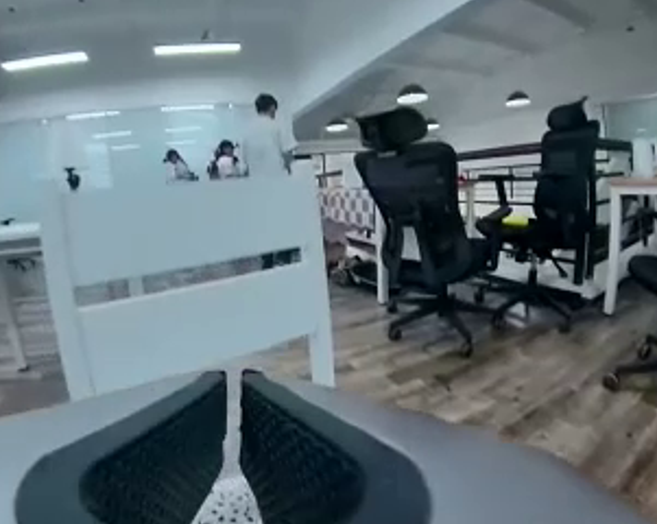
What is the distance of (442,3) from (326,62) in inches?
87.81

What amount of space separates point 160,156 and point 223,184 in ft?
17.00

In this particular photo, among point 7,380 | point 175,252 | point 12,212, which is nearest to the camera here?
point 175,252

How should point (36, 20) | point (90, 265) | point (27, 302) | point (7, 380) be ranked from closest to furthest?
point (90, 265)
point (7, 380)
point (27, 302)
point (36, 20)

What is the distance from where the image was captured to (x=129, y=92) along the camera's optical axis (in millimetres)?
4139

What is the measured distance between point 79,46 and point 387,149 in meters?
5.48

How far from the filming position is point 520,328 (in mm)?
1792

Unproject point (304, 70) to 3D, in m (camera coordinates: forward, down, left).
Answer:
(4.862, -3.115, 0.267)

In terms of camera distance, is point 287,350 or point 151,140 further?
point 151,140

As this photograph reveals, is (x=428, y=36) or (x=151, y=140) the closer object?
(x=428, y=36)

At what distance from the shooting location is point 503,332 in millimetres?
1766

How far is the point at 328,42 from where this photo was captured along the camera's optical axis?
13.125ft

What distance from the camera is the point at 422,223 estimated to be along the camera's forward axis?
4.954ft

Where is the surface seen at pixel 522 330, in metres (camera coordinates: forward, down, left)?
(1.773, 0.385, -1.058)

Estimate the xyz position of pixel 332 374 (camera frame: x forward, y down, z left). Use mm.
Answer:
(519, 175, -11)

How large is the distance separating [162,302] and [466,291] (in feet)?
7.61

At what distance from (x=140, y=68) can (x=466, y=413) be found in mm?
5813

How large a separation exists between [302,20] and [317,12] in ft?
1.83

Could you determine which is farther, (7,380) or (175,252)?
(7,380)

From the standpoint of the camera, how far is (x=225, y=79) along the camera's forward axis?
4.80 meters

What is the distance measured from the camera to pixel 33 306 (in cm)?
206.0

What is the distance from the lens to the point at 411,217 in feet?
4.99

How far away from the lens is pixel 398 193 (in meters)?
1.50
